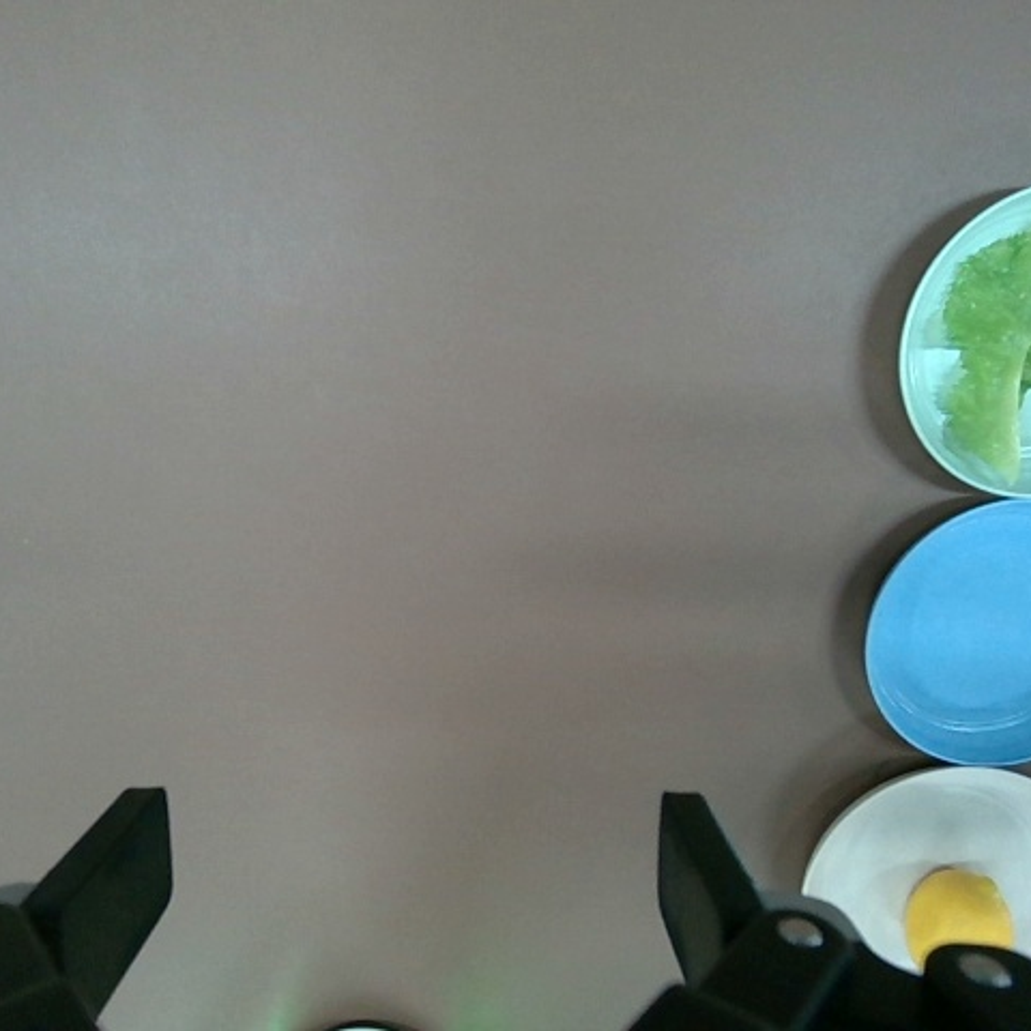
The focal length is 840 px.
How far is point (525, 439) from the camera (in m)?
0.561
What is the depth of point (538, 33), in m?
0.502
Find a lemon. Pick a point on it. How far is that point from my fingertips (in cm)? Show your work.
Where the fingertips would meet: at (414, 839), depth ~ 16.4 cm
Lemon: at (954, 903), depth ~ 59.9 cm
Ahead = object depth - fingertip depth = 59.9 - 16.4 = 43.5 cm
Right of the fingertips ~ 36.5 cm
Down from the fingertips ~ 21.3 cm
Total distance = sqrt(ahead**2 + right**2 + down**2) = sqrt(43.5**2 + 36.5**2 + 21.3**2) = 60.6 cm
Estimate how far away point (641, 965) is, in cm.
66.2
